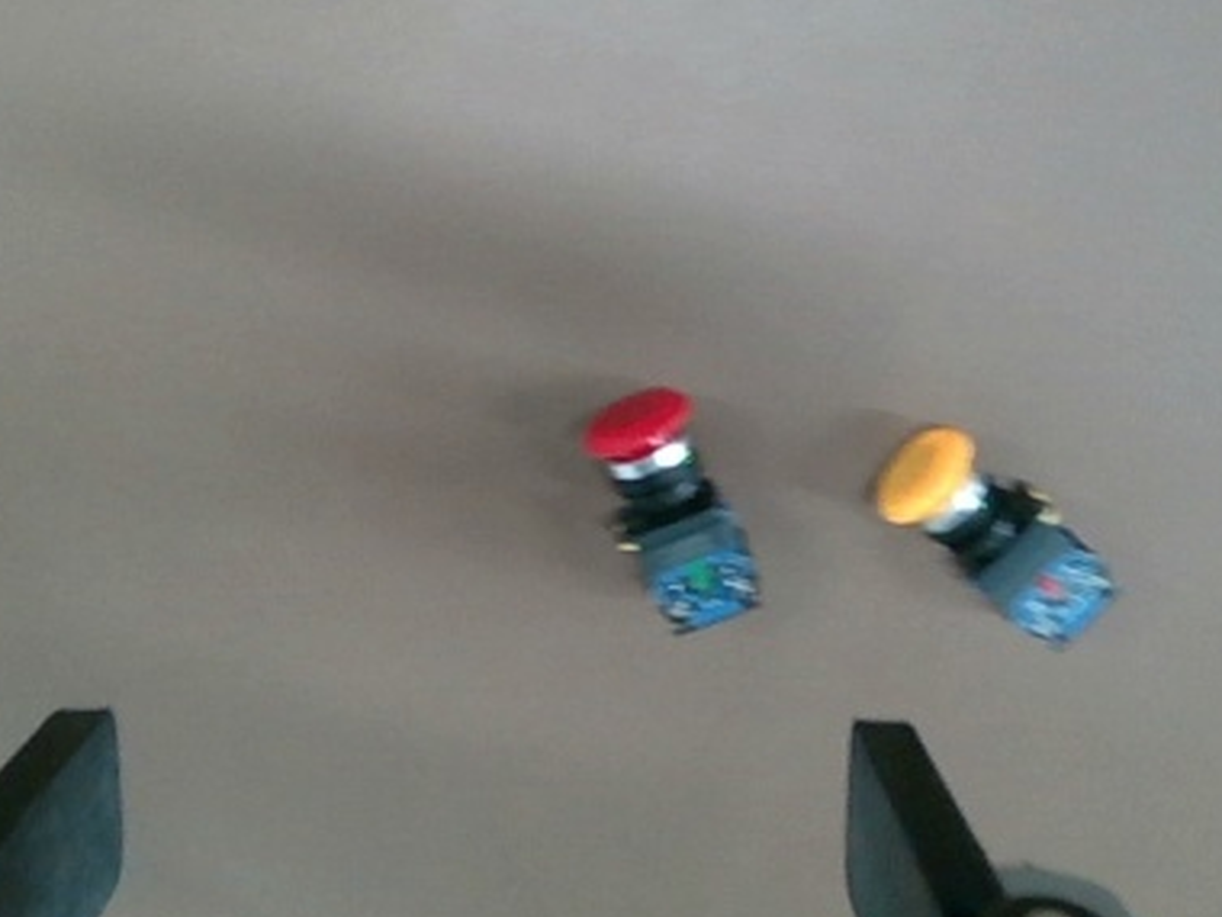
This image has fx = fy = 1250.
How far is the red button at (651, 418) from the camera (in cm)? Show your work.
Physical size ~ 3.8 cm
Edge pixels: (590, 449), (691, 398)
Apparent size = sqrt((691 - 590)**2 + (449 - 398)**2) = 113 px
Distance from the camera = focal length * physical size / apparent size = 1250 * 3.8 / 113 = 42.0 cm
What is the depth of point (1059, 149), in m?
0.421
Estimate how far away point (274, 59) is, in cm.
42.1
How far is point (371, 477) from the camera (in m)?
0.447
